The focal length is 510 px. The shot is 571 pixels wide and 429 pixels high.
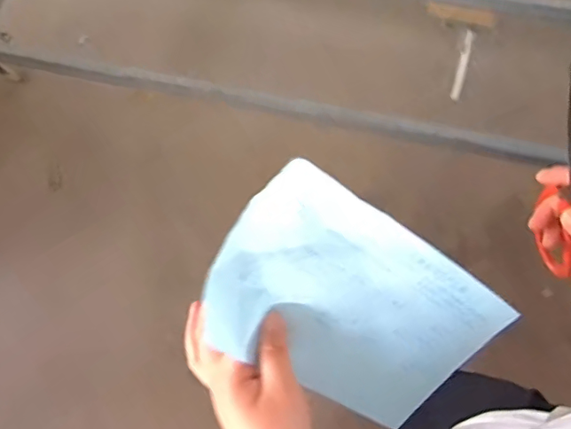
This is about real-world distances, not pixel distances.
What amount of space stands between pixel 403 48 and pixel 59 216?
1.072 meters

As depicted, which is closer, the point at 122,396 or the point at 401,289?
the point at 401,289

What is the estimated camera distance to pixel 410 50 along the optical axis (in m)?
1.447

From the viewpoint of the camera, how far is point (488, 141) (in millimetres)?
1182

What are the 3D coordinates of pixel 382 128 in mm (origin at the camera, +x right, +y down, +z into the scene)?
(243, -213, 1255)

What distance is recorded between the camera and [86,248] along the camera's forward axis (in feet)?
4.698

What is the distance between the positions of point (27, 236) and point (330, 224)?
1305 millimetres

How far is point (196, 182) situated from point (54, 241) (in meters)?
0.404

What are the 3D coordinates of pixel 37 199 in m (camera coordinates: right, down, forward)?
(-0.670, -0.042, 1.438)

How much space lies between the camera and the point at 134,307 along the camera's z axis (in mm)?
1414

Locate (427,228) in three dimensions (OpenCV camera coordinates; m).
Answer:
(0.374, 0.036, 1.329)

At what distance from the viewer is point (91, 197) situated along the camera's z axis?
1.435m

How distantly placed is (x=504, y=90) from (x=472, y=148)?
26.4cm

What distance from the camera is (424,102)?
58.84 inches

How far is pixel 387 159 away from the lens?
129.2 centimetres

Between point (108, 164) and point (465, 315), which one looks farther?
point (108, 164)

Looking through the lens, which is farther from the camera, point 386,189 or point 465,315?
point 386,189

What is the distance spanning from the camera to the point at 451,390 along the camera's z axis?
0.712 meters

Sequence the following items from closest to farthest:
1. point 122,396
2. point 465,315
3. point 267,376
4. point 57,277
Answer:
point 267,376 → point 465,315 → point 122,396 → point 57,277

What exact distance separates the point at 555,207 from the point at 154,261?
119.2 cm

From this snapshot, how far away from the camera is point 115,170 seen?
1.448 m

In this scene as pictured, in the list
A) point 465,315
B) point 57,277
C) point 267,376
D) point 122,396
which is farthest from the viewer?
point 57,277

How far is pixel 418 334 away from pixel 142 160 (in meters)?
1.208
